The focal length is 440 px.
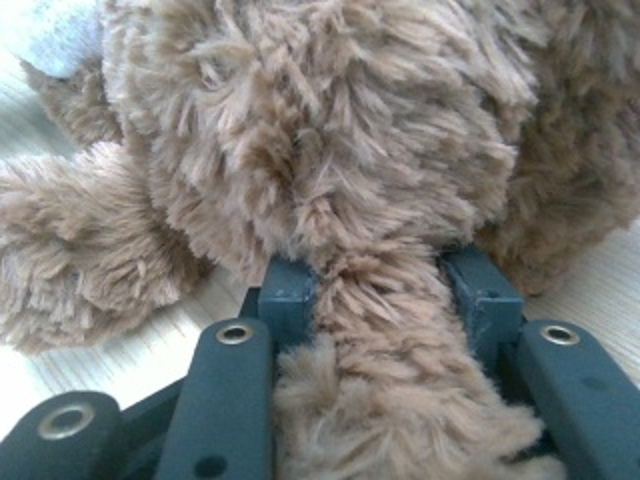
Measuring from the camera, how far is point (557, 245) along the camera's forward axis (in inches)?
3.54

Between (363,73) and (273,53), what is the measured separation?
0.049 ft

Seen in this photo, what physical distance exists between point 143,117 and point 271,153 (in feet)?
0.102

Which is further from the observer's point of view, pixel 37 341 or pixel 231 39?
pixel 37 341

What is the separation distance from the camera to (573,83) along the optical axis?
7.4 centimetres

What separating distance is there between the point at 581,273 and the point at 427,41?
8.4 cm

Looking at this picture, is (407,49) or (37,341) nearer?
(407,49)

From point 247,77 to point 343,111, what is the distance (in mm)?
17

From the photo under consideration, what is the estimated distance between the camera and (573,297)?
109 millimetres

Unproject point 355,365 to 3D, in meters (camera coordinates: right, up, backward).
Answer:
(0.006, -0.020, -0.069)

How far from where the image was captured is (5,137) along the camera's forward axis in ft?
0.864

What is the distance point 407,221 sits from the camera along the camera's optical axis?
75 millimetres

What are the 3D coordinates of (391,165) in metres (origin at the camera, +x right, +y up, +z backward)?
(0.012, 0.012, -0.071)

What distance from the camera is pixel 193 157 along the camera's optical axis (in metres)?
0.083

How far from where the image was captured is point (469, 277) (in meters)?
0.076

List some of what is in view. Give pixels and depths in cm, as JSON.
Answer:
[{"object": "limb-like tuft", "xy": [375, 331], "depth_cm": 7.2}]

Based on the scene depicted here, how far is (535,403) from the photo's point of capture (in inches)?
2.48
